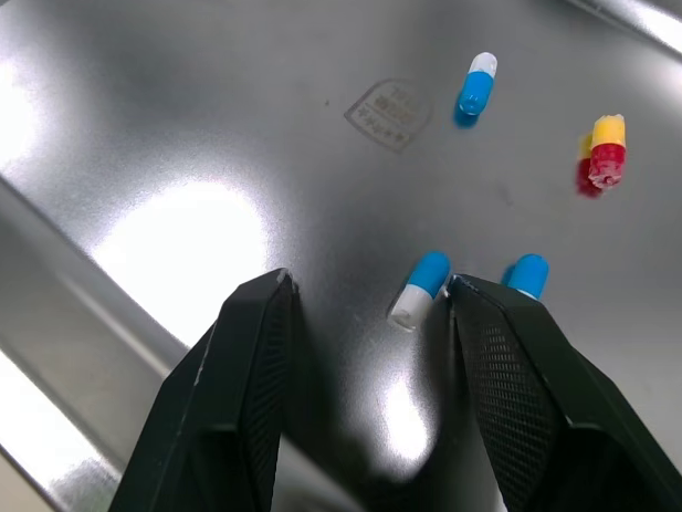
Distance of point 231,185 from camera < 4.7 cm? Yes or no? No.
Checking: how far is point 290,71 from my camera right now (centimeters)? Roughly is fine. Relative to the camera, point 290,71 sits at a depth of 13 cm.
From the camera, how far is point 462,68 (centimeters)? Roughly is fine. Point 462,68 sits 13 cm from the camera.
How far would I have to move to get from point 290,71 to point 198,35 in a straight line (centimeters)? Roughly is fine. The distance from point 290,71 to point 198,35 is 3 cm.
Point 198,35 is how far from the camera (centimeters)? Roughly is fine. From the lens, point 198,35 is about 13 cm away.
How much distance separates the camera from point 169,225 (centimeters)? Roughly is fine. The camera is separated from point 169,225 by 11 cm.
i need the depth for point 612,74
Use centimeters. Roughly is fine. Point 612,74 is at a depth of 13 cm.
